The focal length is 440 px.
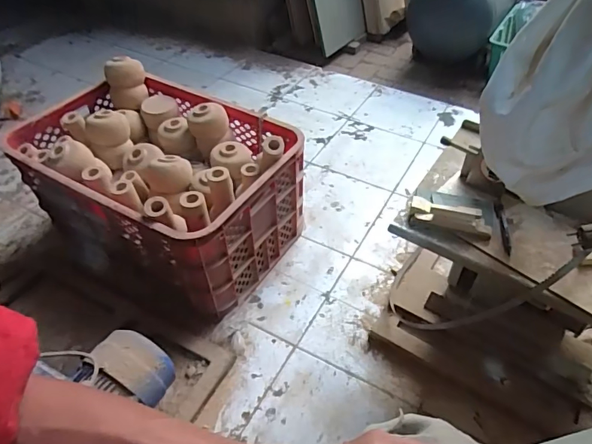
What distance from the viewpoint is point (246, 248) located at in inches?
40.11

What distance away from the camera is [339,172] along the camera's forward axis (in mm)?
1446

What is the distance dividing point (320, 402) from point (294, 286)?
30.1cm

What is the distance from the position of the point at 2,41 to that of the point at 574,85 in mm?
2418

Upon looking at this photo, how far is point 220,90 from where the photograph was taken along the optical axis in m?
1.84

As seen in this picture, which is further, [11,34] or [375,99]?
[11,34]

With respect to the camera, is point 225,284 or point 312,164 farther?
point 312,164

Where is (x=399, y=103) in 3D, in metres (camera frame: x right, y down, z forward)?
(0.412, -0.471, 1.716)

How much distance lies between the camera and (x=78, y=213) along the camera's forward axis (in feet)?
3.47

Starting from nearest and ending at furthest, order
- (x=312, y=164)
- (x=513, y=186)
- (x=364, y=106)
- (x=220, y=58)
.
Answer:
(x=513, y=186)
(x=312, y=164)
(x=364, y=106)
(x=220, y=58)

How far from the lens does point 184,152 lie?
116.9cm

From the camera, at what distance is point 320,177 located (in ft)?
4.69

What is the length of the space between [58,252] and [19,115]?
818 millimetres

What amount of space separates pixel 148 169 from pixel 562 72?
85.4 cm

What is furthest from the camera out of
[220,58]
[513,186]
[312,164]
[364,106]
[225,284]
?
[220,58]

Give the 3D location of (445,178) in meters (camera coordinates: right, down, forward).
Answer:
(0.294, -0.087, 0.845)

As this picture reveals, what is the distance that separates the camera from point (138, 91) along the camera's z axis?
126.3 cm

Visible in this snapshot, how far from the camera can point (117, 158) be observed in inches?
43.83

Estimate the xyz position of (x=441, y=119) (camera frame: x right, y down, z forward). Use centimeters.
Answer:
(54.5, -38.2, 160.7)

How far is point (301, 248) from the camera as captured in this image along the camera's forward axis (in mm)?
1219

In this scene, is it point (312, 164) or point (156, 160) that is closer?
point (156, 160)

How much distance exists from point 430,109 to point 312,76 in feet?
1.72

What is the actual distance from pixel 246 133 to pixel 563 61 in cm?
80.1
